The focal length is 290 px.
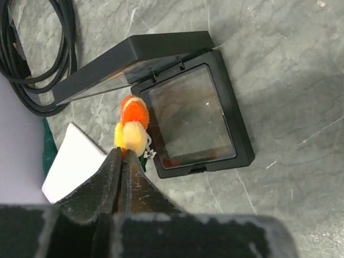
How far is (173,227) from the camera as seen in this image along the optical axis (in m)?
0.033

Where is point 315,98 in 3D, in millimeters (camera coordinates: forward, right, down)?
(151, 70, -15)

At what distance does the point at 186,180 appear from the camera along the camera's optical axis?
20.8 cm

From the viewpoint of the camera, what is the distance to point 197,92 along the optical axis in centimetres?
18.5

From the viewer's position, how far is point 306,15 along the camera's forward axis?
5.71 inches

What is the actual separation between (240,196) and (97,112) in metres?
0.136

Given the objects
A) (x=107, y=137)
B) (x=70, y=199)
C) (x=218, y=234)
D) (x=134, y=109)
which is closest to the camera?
(x=218, y=234)

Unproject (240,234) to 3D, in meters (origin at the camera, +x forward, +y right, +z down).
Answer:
(0.034, 0.007, 0.012)

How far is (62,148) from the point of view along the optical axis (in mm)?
282

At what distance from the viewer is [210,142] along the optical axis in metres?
0.186

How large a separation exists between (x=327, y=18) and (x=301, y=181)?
82 mm

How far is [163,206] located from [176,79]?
12.6cm

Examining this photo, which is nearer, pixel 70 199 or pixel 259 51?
pixel 70 199

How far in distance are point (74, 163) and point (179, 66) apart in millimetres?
152

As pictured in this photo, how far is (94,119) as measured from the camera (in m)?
0.251

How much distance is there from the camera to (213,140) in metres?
0.184

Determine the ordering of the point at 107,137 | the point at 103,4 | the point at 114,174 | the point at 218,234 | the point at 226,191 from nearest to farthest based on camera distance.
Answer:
the point at 218,234, the point at 114,174, the point at 226,191, the point at 103,4, the point at 107,137

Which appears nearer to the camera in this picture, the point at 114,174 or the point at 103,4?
the point at 114,174

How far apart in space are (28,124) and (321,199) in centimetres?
29.2

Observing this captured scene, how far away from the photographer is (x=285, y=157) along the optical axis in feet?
0.544

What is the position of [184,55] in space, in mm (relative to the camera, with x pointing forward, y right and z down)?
(156, 6, -39)

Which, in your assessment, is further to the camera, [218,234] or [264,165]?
[264,165]

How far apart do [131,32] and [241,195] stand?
0.441 feet
